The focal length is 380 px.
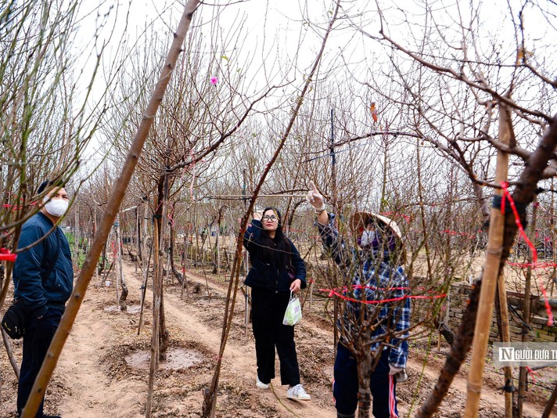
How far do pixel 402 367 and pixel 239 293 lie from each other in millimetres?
9550

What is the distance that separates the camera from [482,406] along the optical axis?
4006 millimetres

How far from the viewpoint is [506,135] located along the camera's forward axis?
1038 mm

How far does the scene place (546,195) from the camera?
6.98 metres

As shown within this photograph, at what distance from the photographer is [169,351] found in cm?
556

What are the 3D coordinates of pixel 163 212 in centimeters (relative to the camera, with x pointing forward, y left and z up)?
(313, 94, -3)

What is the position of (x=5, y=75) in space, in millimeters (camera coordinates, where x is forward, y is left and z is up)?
(1751, 1239, 607)

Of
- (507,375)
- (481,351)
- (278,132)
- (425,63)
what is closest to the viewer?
(481,351)

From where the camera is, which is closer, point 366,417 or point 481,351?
point 481,351

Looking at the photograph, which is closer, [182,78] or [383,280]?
[383,280]

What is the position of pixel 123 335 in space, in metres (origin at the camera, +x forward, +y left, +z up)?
(6.15, 2.48, -2.03)

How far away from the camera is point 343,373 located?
2.54 m

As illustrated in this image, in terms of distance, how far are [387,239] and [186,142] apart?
2328mm

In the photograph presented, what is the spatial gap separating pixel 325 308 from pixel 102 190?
11828 millimetres

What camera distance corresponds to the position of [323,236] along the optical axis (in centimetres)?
248

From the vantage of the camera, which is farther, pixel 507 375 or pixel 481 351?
pixel 507 375

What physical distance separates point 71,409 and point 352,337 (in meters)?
3.11

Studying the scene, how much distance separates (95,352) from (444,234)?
5.02 metres

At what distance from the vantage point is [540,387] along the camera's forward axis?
477 cm

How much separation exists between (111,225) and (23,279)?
2.10 metres

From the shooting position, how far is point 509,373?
201 centimetres

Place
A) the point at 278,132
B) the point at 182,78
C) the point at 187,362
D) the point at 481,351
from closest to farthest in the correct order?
the point at 481,351 → the point at 182,78 → the point at 187,362 → the point at 278,132

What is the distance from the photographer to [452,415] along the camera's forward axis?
12.3ft
